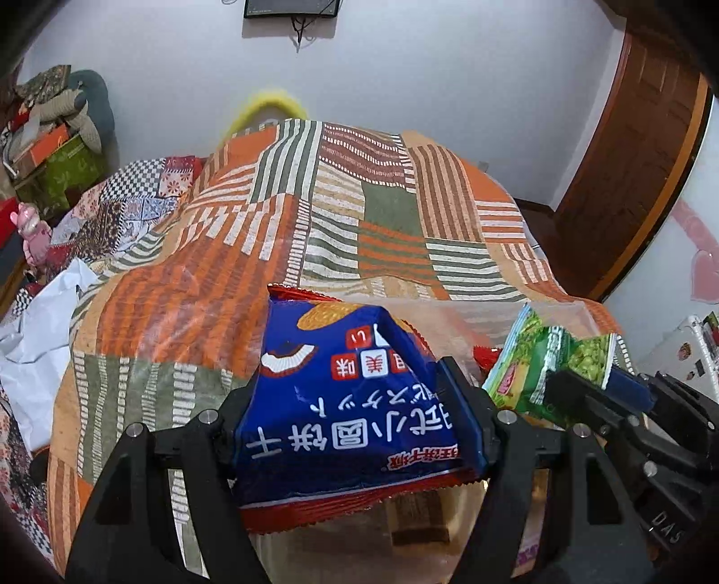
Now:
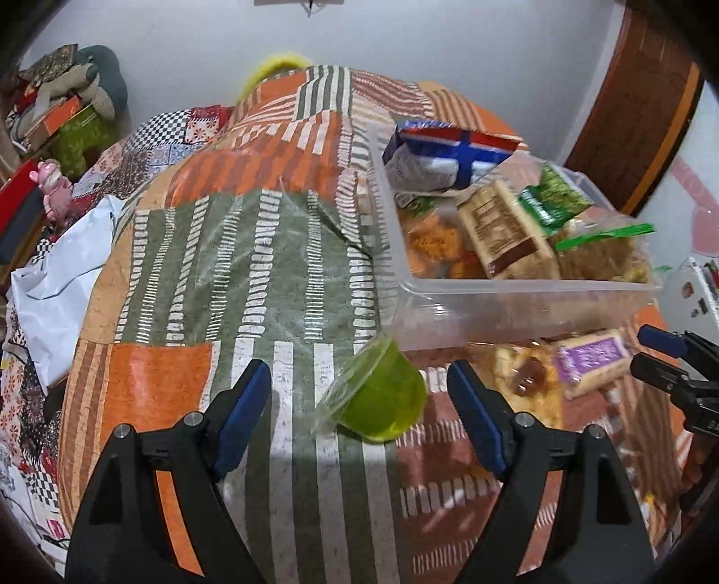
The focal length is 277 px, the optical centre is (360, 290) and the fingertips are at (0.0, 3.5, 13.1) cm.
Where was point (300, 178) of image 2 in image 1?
[214, 349]
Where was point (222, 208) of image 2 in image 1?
[140, 380]
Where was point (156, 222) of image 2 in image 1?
[92, 367]
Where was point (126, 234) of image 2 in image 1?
[69, 371]
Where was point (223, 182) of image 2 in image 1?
[140, 341]
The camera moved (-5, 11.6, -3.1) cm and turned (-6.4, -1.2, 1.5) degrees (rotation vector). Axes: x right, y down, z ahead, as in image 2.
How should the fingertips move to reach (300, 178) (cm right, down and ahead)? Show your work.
In image 1: (214, 349)
Lens distortion: too large to triangulate
Depth by eye ≈ 21.5 cm
Right of the camera ≈ -5.0 cm
Down from the camera ≈ -9.4 cm
From the fingertips = (right, down, depth) − fingertips = (-5.0, -9.4, 21.5) − (0.0, 3.5, 13.1) = (-5.0, -12.9, 8.4) cm
If I closed now, would that point be between the fingertips? no
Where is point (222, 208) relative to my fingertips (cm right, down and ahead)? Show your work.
In image 1: (140, 380)
Lens distortion: too large to triangulate
Depth by eye ≈ 18.7 cm
Right of the camera ≈ -10.6 cm
Down from the camera ≈ -6.3 cm
From the fingertips = (right, down, depth) − fingertips = (-10.6, -6.3, 18.7) − (0.0, 3.5, 13.1) = (-10.6, -9.8, 5.6) cm
If I closed now, would that point be between the fingertips? no
